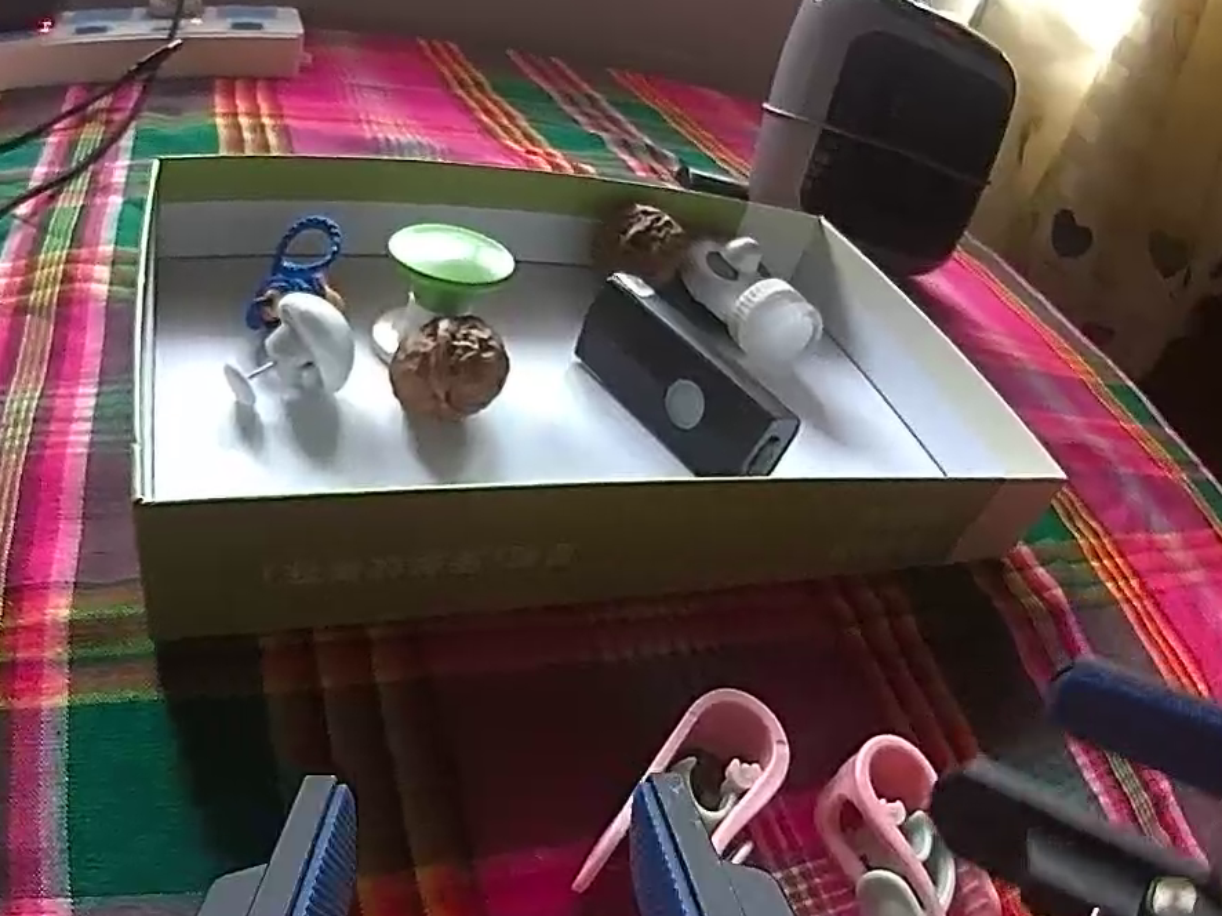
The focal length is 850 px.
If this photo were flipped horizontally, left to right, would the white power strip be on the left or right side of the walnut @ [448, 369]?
right
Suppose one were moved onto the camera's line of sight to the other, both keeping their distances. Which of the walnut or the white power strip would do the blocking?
the walnut
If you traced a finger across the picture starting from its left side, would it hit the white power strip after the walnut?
no
